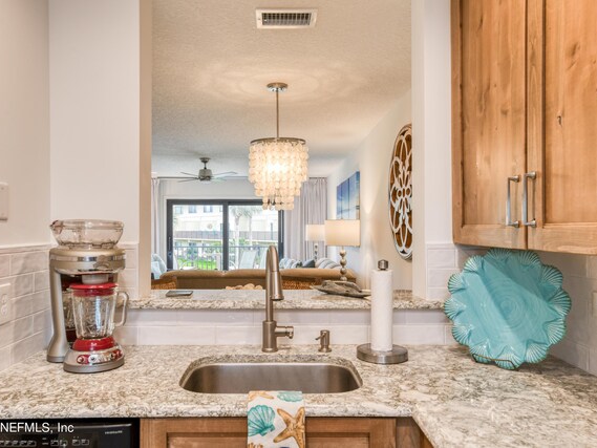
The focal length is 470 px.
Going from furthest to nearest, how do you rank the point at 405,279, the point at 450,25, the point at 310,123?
the point at 310,123 → the point at 405,279 → the point at 450,25

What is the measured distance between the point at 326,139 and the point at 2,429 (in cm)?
465

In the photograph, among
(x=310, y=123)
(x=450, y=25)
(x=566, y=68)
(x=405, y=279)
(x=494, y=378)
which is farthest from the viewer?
(x=310, y=123)

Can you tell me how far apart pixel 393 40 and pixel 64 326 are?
2.21m

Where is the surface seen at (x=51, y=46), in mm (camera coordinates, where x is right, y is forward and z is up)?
(-882, 1673, 635)

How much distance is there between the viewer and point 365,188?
536 centimetres

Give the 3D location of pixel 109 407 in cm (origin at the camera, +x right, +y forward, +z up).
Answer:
(-45, 111, -44)

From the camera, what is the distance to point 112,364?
1.40 meters

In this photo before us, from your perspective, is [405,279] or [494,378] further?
[405,279]

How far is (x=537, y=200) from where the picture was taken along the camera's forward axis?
3.78 feet

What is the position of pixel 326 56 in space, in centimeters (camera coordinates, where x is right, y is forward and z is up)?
(17, 288, 103)

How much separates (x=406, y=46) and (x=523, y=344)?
1.94m

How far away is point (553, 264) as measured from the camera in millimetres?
1529

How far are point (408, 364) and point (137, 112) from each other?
1.25 m

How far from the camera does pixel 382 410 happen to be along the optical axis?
113 centimetres

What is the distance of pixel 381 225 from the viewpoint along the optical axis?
15.2ft

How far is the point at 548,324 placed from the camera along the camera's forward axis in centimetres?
136

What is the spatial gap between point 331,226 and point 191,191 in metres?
4.22

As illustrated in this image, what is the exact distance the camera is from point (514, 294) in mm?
1461

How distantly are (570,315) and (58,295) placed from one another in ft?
5.14

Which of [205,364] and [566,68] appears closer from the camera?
[566,68]

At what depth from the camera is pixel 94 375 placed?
53.1 inches

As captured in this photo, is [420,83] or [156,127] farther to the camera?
[156,127]
